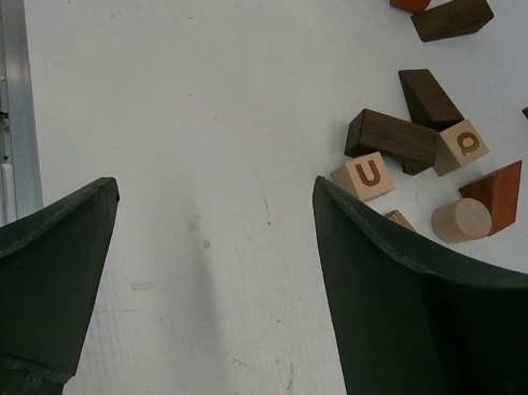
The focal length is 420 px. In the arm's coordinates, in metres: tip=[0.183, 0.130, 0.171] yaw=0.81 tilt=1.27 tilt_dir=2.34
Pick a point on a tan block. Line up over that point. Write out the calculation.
Tan block: at (364, 177)
Going straight down, the gripper lands at: (189, 249)
Gap right in the picture: about 0.119 m
Gap up in the picture: about 0.050 m
Picture right, in the arm's axes = (cos(yaw), sin(yaw)) = (cos(0.81), sin(0.81)) = (0.689, 0.724)
Picture up, in the arm's axes = (-sin(yaw), cos(yaw)) = (-0.724, 0.689)
Move = gap right * picture right + gap up * picture up = 0.119 * (0.689, 0.724) + 0.050 * (-0.724, 0.689) = (0.046, 0.121) m
Target = tip + move = (0.183, 0.130) + (0.046, 0.121) = (0.229, 0.251) m
Length of the move = sqrt(0.046^2 + 0.121^2) = 0.129 m
Already lined up (within 0.02 m)? 0.129 >= 0.02, so no
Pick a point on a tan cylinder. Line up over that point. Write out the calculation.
Tan cylinder: at (460, 222)
Going straight down, the gripper lands at: (189, 249)
Gap right in the picture: about 0.188 m
Gap up in the picture: about 0.020 m
Picture right, in the arm's axes = (cos(yaw), sin(yaw)) = (cos(0.81), sin(0.81)) = (0.689, 0.724)
Picture up, in the arm's axes = (-sin(yaw), cos(yaw)) = (-0.724, 0.689)
Move = gap right * picture right + gap up * picture up = 0.188 * (0.689, 0.724) + 0.020 * (-0.724, 0.689) = (0.115, 0.150) m
Target = tip + move = (0.183, 0.130) + (0.115, 0.150) = (0.298, 0.280) m
Length of the move = sqrt(0.115^2 + 0.150^2) = 0.189 m
Already lined up (within 0.02 m)? 0.189 >= 0.02, so no
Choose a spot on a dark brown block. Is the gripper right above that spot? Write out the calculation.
Dark brown block: at (460, 17)
Going straight down, the gripper lands at: (189, 249)
Gap right in the picture: about 0.231 m
Gap up in the picture: about 0.208 m
Picture right, in the arm's axes = (cos(yaw), sin(yaw)) = (cos(0.81), sin(0.81)) = (0.689, 0.724)
Picture up, in the arm's axes = (-sin(yaw), cos(yaw)) = (-0.724, 0.689)
Move = gap right * picture right + gap up * picture up = 0.231 * (0.689, 0.724) + 0.208 * (-0.724, 0.689) = (0.009, 0.311) m
Target = tip + move = (0.183, 0.130) + (0.009, 0.311) = (0.192, 0.441) m
Length of the move = sqrt(0.009^2 + 0.311^2) = 0.311 m
Lined up (within 0.02 m)? 0.311 >= 0.02, so no
